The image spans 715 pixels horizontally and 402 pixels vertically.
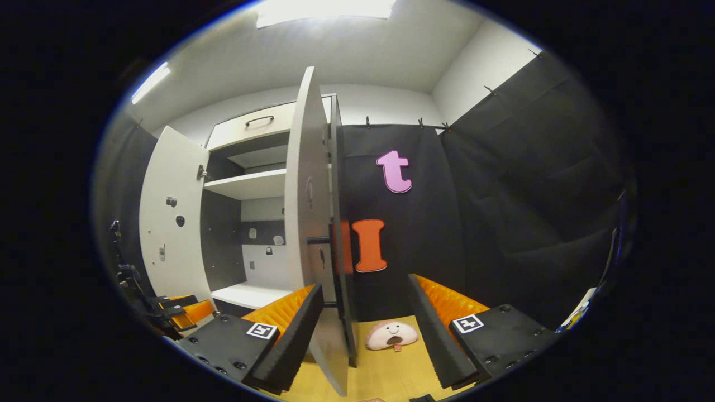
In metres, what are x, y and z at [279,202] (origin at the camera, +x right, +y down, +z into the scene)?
(-0.328, -0.011, 0.685)

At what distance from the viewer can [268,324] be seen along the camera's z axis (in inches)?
2.85

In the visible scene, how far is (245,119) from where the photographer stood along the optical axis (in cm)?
46.8

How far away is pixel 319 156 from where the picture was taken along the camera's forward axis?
334 millimetres

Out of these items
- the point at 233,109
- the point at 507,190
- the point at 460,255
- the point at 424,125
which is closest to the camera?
the point at 507,190

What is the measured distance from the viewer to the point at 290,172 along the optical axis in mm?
198

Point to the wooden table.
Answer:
[385,374]

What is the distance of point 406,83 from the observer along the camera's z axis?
4.801 ft

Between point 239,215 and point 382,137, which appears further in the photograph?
point 382,137

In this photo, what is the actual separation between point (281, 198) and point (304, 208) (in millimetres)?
533

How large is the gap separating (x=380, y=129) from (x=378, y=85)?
3.755ft

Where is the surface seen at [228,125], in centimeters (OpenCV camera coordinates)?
(-47.7, -33.2, 46.4)

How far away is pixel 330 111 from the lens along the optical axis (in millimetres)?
456

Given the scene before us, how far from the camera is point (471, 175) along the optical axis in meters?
0.78

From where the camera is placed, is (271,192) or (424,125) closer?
(271,192)

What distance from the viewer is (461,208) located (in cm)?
84.0

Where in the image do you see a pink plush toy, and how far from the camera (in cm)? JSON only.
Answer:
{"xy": [391, 335], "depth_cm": 56.3}

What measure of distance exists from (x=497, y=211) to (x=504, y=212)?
3.5 cm

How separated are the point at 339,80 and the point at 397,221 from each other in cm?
173.3
